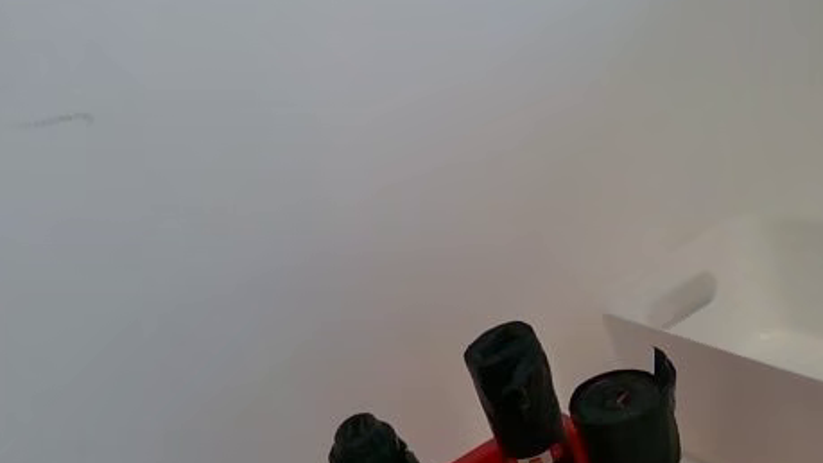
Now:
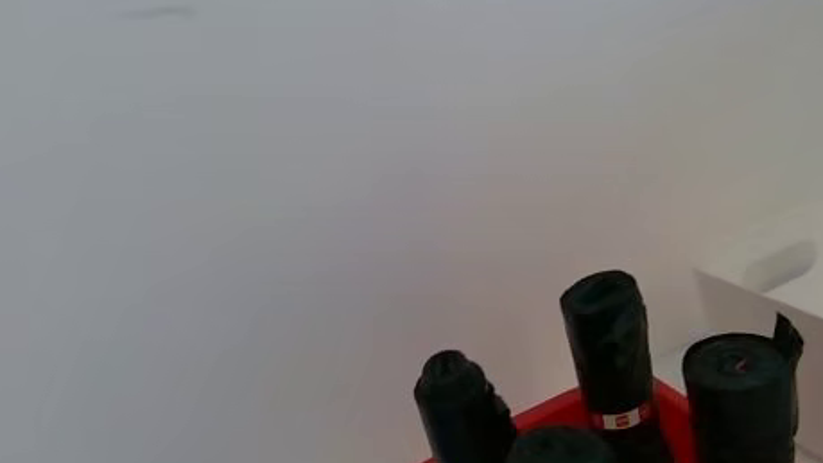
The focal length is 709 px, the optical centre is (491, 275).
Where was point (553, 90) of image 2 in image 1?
[450, 156]
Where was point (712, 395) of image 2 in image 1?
[598, 431]
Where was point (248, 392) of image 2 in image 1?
out of view
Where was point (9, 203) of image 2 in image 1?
out of view
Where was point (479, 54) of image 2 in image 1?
[376, 129]
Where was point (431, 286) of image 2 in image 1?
[351, 351]
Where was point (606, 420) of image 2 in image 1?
out of view
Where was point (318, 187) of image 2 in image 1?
[229, 268]
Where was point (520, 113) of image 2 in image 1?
[421, 180]
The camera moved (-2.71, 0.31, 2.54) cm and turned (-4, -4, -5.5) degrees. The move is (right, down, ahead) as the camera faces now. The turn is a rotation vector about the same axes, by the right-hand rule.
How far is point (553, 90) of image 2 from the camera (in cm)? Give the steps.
Same point in image 1: (450, 156)
Lens distortion: small
Corrected for the turn = (450, 156) rotated by (4, 4, 5.5) degrees = (513, 104)
Disparity in x = 513 - 553 = -40 px
Pixels from centre = 513 - 491 = 22 px
Depth = (focal length * move right - pixels from centre * move ahead) / disparity = (709 * (-2.71) - 22 * 2.54) / (-40) = (-1921.39 - 55.88) / (-40) = -1977.27 / (-40) = 49.4 cm
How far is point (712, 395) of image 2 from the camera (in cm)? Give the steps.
Same point in image 1: (598, 431)
Lens distortion: small
Corrected for the turn = (598, 431) rotated by (4, 4, 5.5) degrees = (634, 393)
Disparity in x = 634 - 712 = -78 px
Pixels from centre = 634 - 491 = 143 px
Depth = (focal length * move right - pixels from centre * move ahead) / disparity = (709 * (-2.71) - 143 * 2.54) / (-78) = (-1921.39 - 363.22) / (-78) = -2284.61 / (-78) = 29.3 cm
